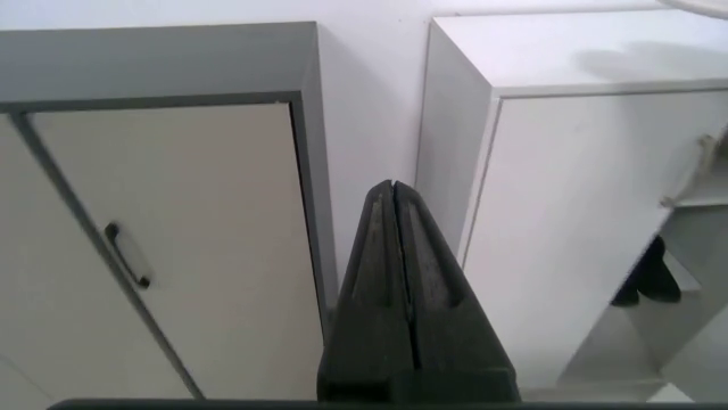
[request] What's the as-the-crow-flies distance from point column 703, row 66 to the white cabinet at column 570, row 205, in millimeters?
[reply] 171 millimeters
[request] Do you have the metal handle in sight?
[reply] yes
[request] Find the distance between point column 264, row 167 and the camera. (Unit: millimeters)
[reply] 360 millimeters
